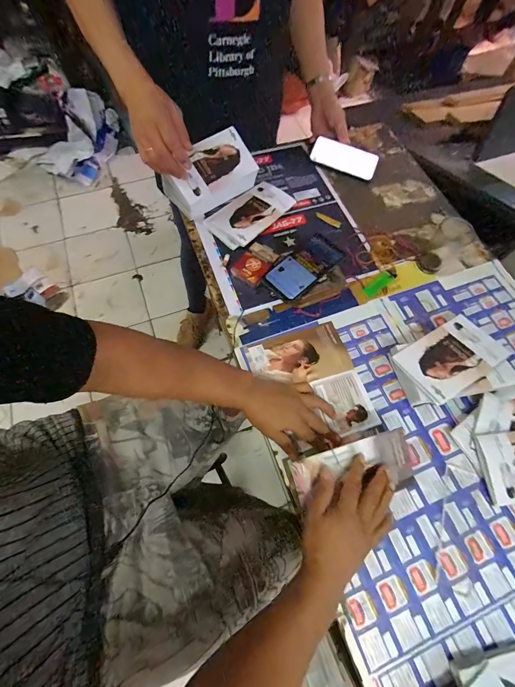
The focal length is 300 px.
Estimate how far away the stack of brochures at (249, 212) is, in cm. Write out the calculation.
Edge pixels: (217, 239), (282, 190)
True size parallel to the image plane ≈ 17.7 cm
Size in pixels = √((282 - 217)² + (239 - 190)²) = 81 px
Depth = focal length × true size / size in pixels = 300 × 17.7 / 81 = 65.6 cm
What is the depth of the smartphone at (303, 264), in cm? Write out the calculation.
Edge pixels: (274, 293), (330, 242)
True size parallel to the image plane ≈ 14.0 cm
Size in pixels = √((330 - 274)² + (293 - 242)²) = 76 px
Depth = focal length × true size / size in pixels = 300 × 14.0 / 76 = 55.3 cm
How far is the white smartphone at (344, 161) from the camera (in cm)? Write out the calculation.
Edge pixels: (312, 147), (375, 171)
True size parallel to the image plane ≈ 16.3 cm
Size in pixels = √((375 - 312)² + (171 - 147)²) = 67 px
Depth = focal length × true size / size in pixels = 300 × 16.3 / 67 = 73.0 cm
